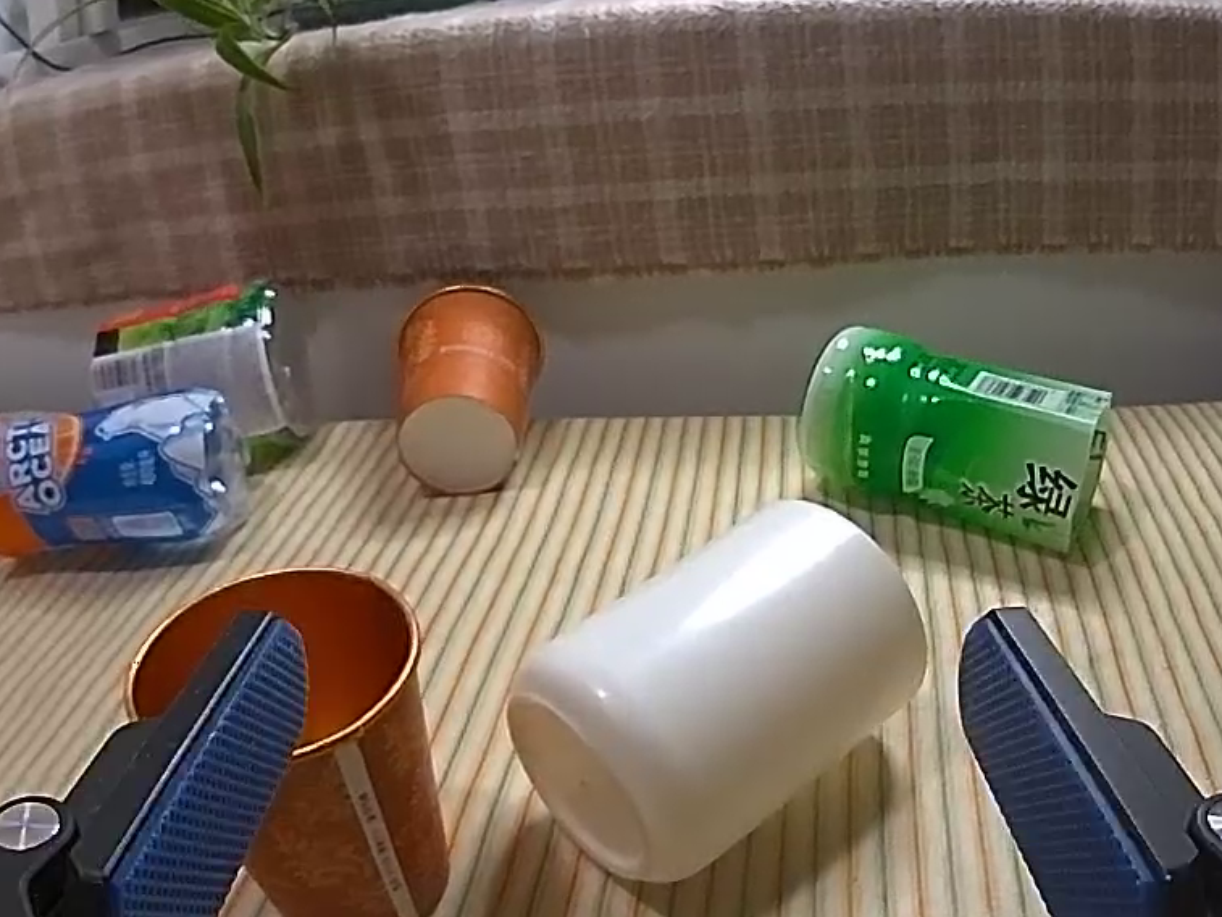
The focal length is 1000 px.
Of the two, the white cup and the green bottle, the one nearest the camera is the white cup.
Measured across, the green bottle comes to 6.3 centimetres.
